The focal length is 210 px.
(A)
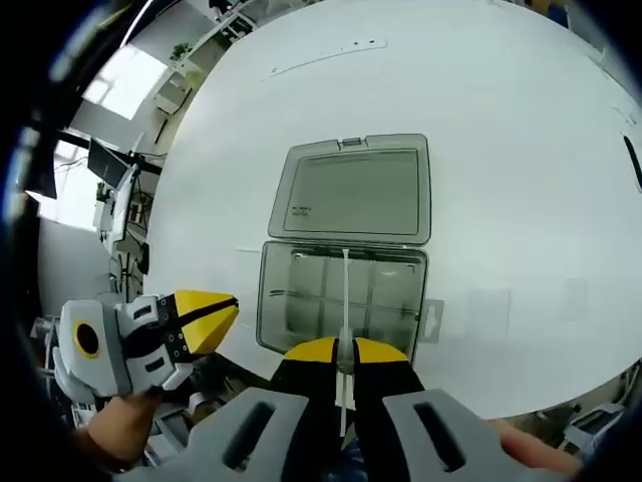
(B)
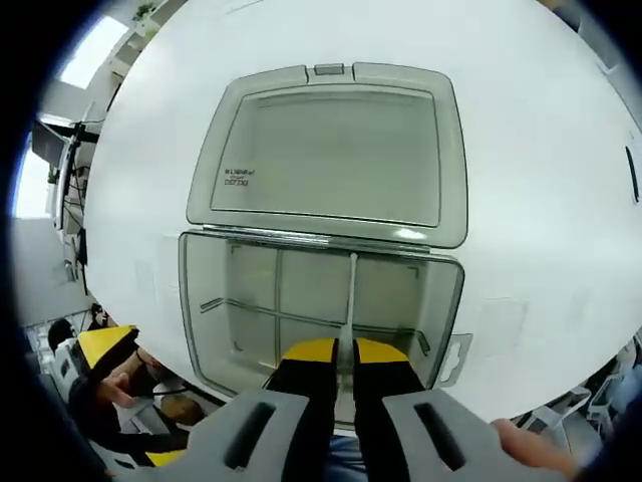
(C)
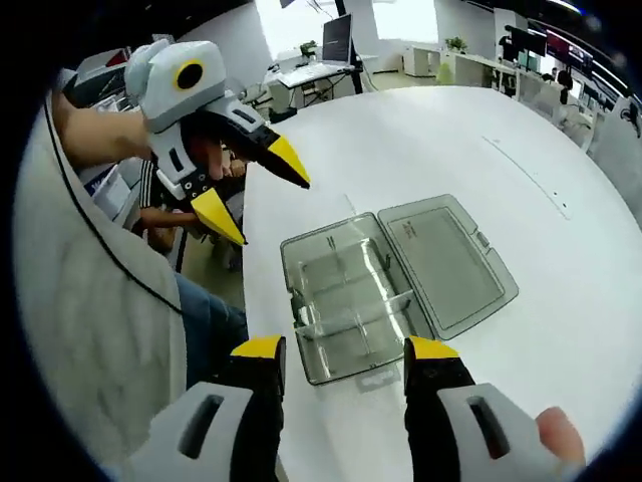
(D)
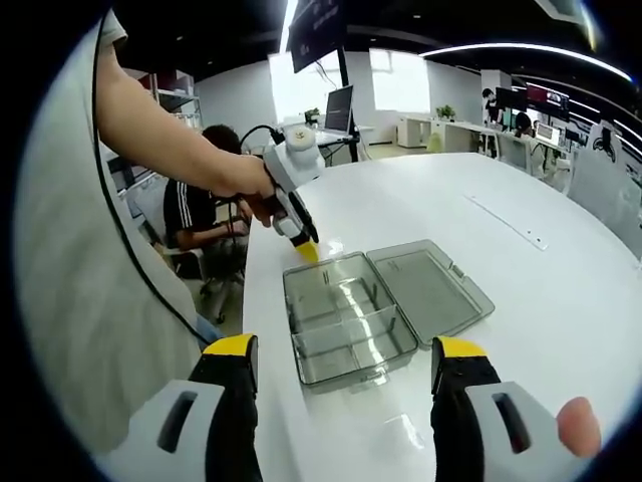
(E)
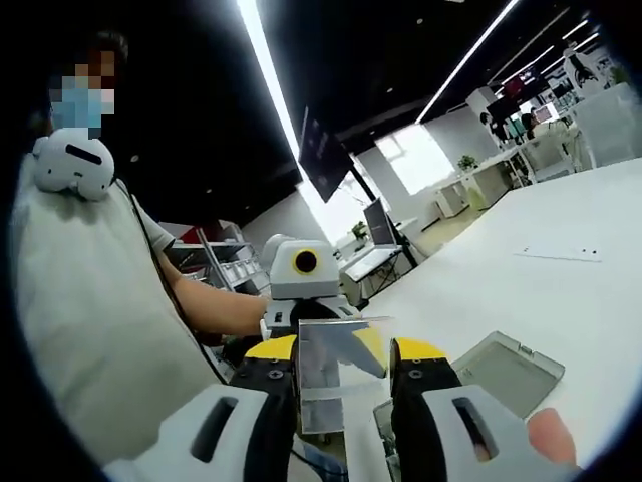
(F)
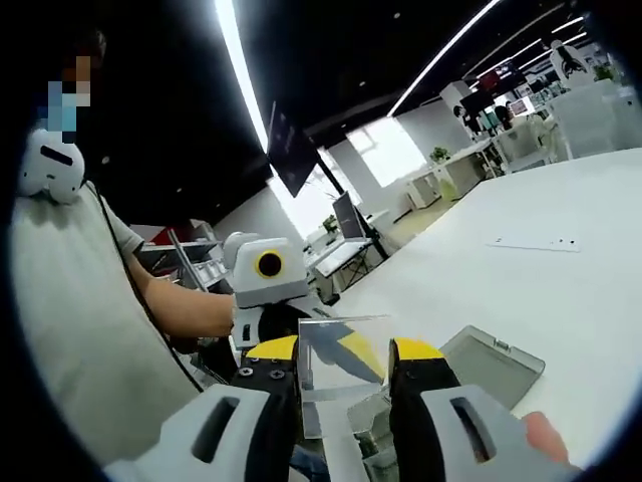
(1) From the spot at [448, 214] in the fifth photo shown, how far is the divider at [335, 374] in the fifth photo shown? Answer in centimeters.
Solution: 495.5 cm.
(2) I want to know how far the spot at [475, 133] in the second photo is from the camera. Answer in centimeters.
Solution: 12.2 cm.
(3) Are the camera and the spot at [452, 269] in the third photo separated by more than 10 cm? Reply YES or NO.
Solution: YES.
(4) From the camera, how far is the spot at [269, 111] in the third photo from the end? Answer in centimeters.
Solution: 347.6 cm.
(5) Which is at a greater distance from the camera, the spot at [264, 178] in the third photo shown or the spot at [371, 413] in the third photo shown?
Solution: The spot at [264, 178] in the third photo shown.
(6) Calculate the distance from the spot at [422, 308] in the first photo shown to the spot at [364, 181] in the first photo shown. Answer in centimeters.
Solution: 14.2 cm.
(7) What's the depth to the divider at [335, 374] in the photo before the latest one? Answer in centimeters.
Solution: 9.7 cm.
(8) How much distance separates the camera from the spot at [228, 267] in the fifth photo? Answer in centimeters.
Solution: 233.9 cm.
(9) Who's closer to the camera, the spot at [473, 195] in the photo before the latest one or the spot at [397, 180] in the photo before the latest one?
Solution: The spot at [473, 195] in the photo before the latest one.
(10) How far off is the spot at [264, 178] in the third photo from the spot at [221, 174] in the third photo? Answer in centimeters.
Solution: 25.2 cm.
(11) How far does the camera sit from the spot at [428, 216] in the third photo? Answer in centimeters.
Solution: 25.8 cm.
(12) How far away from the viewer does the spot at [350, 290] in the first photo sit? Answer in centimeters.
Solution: 22.3 cm.
